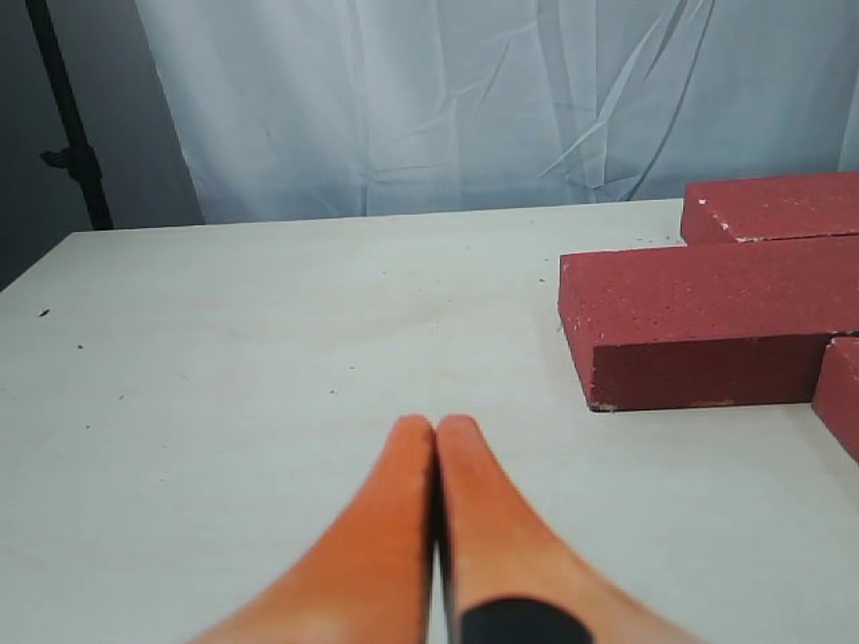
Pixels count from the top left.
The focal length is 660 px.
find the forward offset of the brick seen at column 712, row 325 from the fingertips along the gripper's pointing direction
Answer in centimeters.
25.9 cm
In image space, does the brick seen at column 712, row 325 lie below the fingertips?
no
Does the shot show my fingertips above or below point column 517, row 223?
below
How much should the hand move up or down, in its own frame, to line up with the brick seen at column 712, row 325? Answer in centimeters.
8.4 cm down
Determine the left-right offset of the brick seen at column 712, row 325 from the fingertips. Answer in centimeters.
16.6 cm right
